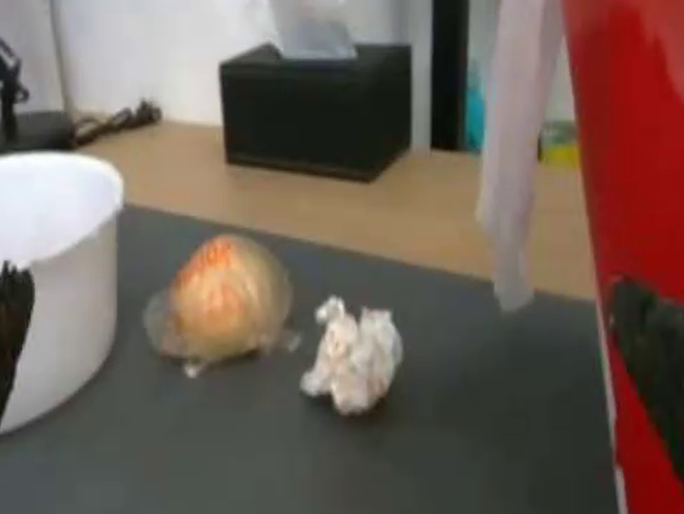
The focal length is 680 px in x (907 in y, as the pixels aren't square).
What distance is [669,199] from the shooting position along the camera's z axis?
0.183 meters

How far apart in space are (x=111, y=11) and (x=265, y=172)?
41.9 centimetres

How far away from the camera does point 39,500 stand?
0.378 m

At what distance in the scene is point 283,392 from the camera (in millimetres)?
454

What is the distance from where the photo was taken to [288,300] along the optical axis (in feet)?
1.656

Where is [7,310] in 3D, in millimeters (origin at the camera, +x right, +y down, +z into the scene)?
(-55, 7, 106)

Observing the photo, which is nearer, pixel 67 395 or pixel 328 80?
pixel 67 395

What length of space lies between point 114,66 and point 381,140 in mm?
524

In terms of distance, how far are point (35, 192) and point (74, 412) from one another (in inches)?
6.93

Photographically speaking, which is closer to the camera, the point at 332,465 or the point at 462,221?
the point at 332,465

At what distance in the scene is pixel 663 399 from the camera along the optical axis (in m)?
0.109

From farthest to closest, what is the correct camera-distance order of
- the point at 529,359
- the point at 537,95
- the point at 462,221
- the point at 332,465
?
the point at 462,221 → the point at 529,359 → the point at 332,465 → the point at 537,95

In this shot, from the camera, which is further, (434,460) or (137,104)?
(137,104)

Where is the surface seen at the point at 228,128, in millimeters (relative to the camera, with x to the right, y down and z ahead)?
(-143, -119, 839)

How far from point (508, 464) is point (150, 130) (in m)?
0.738

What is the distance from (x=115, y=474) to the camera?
39.5 centimetres

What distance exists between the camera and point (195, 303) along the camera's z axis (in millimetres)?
468

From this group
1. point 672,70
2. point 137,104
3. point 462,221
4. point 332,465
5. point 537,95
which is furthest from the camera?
point 137,104

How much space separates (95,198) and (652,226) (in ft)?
1.406

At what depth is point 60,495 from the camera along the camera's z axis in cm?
38.2

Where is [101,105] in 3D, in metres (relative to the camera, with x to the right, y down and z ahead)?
(-0.409, -0.192, 1.119)

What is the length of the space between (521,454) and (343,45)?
1.553 feet

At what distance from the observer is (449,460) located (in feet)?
1.325
